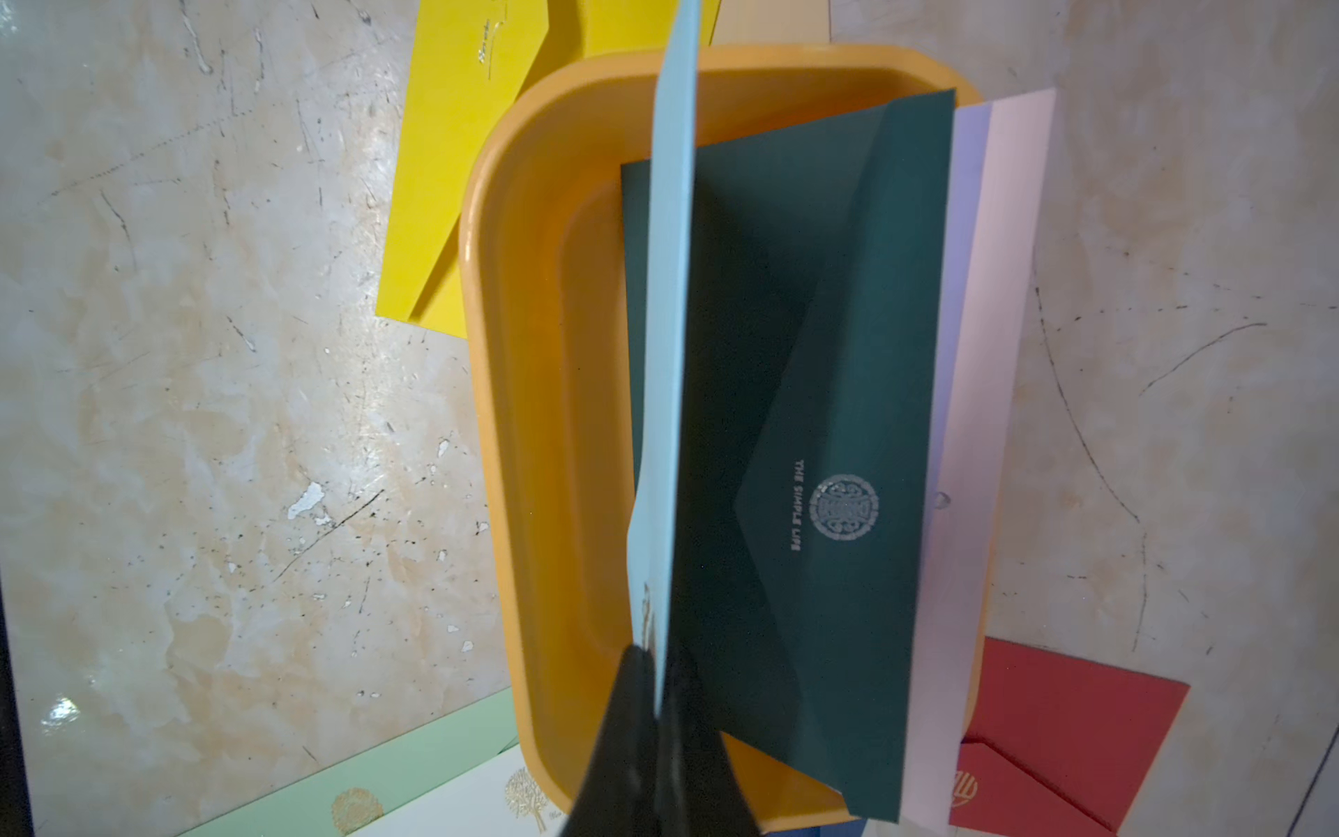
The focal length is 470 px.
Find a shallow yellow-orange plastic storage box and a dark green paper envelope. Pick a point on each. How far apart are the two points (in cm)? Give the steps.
Shallow yellow-orange plastic storage box: pixel (513, 213), depth ≈ 14.9 cm
Dark green paper envelope: pixel (820, 201), depth ≈ 14.0 cm
Gap in the image plane ≈ 9.4 cm
Depth gap = 14.9 - 14.0 = 0.9 cm
Straight-line distance = sqrt(gap in the image plane^2 + depth gap^2) = sqrt(9.4^2 + 0.9^2) = 9.4 cm
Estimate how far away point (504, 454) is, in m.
0.15
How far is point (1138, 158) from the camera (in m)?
0.20
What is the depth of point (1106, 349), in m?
0.22
